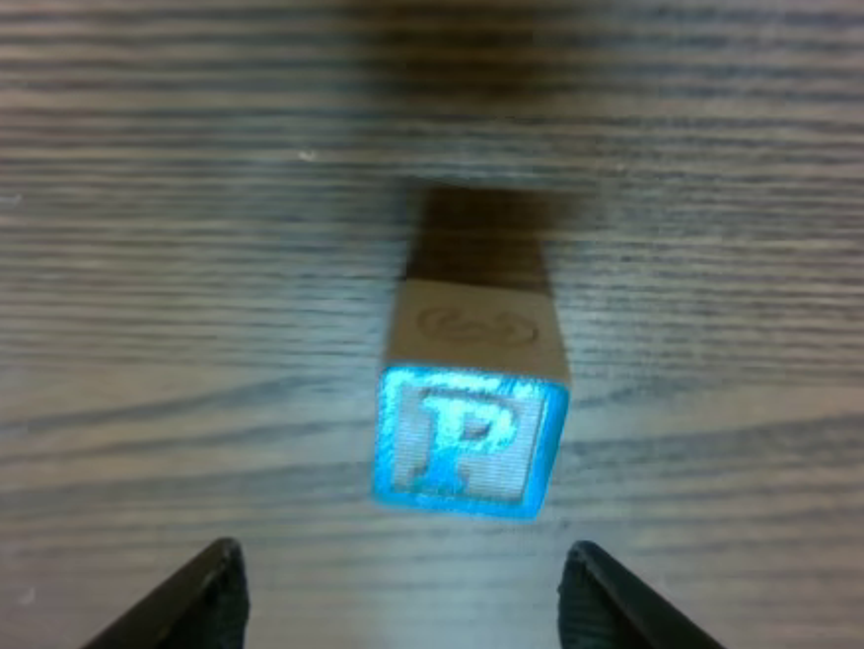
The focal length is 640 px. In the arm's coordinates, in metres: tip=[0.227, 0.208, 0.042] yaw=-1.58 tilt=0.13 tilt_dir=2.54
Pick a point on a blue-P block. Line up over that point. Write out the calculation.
Blue-P block: at (470, 425)
Where the gripper would land: (406, 500)
Gap right in the picture ≈ 0.010 m
Gap up in the picture ≈ 0.016 m
Picture right, in the arm's axes = (cos(yaw), sin(yaw)) = (cos(-1.58), sin(-1.58)) = (-0.009, -1.000)
Picture up, in the arm's axes = (-sin(yaw), cos(yaw)) = (1.000, -0.009)
Move = gap right · picture right + gap up · picture up = 0.010 · (-0.009, -1.000) + 0.016 · (1.000, -0.009) = (0.016, -0.010) m
Target = tip + move = (0.227, 0.208) + (0.016, -0.010) = (0.243, 0.198) m
Length of the move = √(0.016² + (-0.010)²) = 0.019 m
Lined up already (within 0.02 m)? 0.019 < 0.02, so yes
